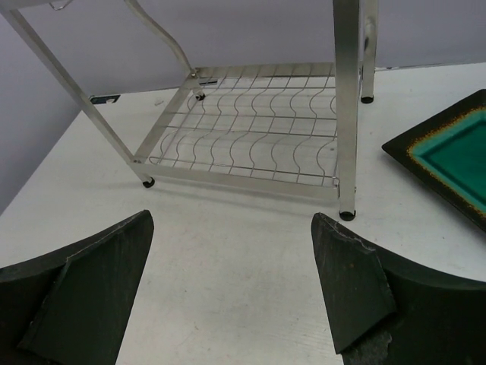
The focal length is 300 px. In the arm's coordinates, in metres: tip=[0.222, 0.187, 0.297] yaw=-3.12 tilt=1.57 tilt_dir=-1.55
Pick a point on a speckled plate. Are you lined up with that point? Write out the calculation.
Speckled plate: at (443, 150)
Going straight down, the gripper lands at: (305, 341)
Offset right in the picture ≈ 0.243 m
Offset up in the picture ≈ 0.248 m
Picture right, in the arm's axes = (cos(yaw), sin(yaw)) = (cos(-3.12), sin(-3.12)) = (-1.000, -0.022)
Picture up, in the arm's axes = (-sin(yaw), cos(yaw)) = (0.022, -1.000)
Move = offset right * picture right + offset up * picture up = 0.243 * (-1.000, -0.022) + 0.248 * (0.022, -1.000) = (-0.238, -0.253) m
Goal = tip + move = (0.222, 0.187) + (-0.238, -0.253) = (-0.016, -0.066) m
Length of the move = sqrt((-0.238)^2 + (-0.253)^2) = 0.347 m
Lined up (within 0.02 m)? 0.347 >= 0.02, so no
